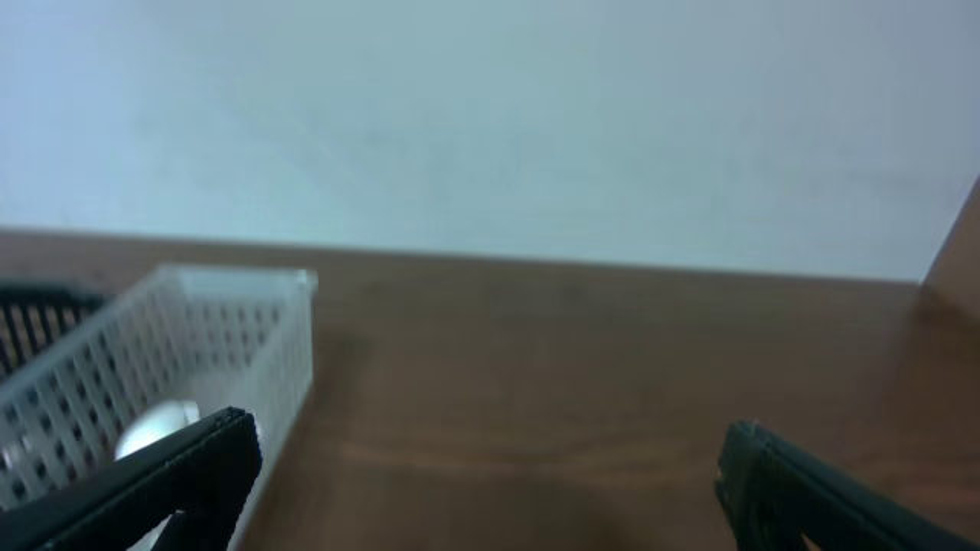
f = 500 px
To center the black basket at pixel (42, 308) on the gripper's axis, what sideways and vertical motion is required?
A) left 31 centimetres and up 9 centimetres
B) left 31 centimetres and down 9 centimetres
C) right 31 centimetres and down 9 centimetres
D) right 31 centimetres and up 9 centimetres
B
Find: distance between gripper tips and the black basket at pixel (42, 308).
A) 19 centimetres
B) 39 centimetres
B
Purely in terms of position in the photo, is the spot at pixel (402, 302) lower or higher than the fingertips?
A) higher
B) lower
A
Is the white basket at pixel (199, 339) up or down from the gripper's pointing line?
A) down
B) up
A
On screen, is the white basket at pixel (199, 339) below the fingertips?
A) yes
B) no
B
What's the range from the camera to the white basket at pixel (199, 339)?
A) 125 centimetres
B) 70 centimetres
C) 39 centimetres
C
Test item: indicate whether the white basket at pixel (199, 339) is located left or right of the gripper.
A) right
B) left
B
